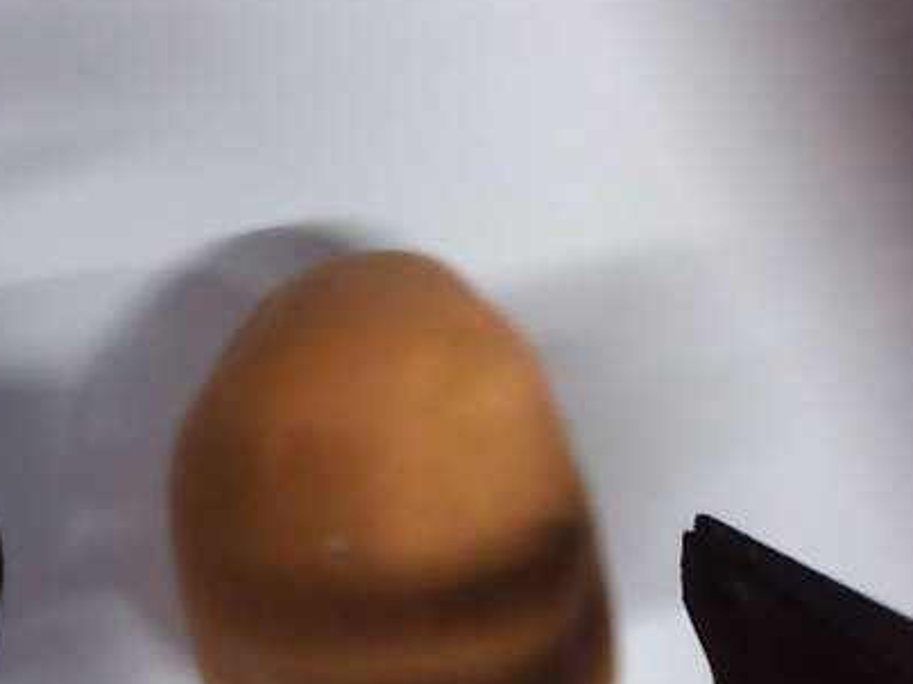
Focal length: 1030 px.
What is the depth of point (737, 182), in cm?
22.3
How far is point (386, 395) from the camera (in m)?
0.134
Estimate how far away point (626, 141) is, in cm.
22.0
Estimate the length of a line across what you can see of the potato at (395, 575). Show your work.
Actual span ≈ 6.0 cm
Edges: (191, 647), (589, 507)
Apparent span = sqrt((589 - 191)^2 + (647 - 507)^2) = 422 px
